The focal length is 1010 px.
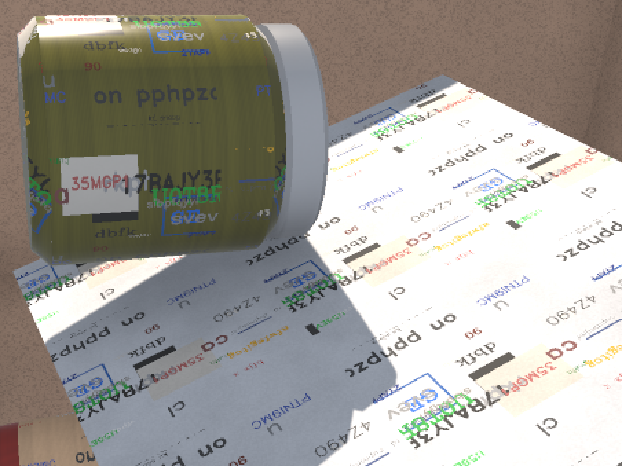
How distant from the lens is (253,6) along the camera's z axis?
514 millimetres

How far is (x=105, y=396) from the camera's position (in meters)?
0.330

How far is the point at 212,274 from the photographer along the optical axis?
37.4cm

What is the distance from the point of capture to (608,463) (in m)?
0.254

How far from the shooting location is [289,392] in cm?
30.8

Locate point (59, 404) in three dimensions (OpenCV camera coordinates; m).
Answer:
(-0.124, 0.085, 0.505)

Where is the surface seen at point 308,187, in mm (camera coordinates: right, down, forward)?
(-1, -15, 341)

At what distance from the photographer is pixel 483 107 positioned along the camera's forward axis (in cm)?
42.9

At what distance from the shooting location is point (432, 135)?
1.379 feet

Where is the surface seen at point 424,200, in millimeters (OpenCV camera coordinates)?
(43, -12, 380)

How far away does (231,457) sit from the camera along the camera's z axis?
11.48 inches

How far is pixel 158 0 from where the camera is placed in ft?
1.636
